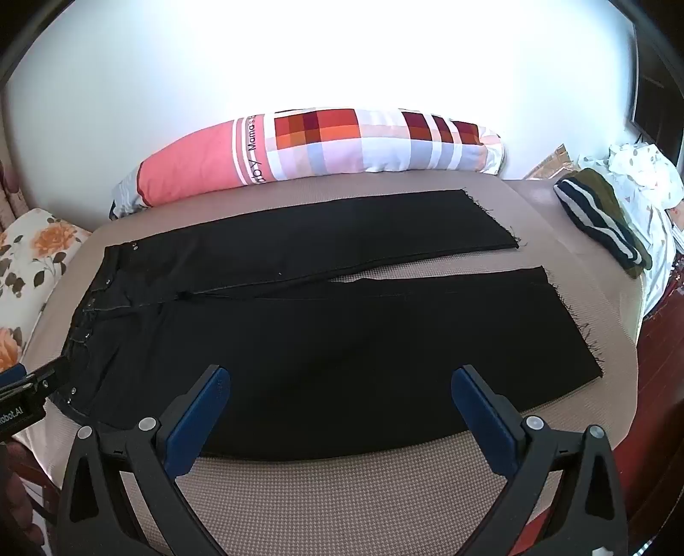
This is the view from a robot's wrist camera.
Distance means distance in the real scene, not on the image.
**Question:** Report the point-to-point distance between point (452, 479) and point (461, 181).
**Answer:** Straight line: 580 millimeters.

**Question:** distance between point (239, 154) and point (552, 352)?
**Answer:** approx 638 millimeters

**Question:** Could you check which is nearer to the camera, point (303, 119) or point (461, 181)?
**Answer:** The closer one is point (303, 119).

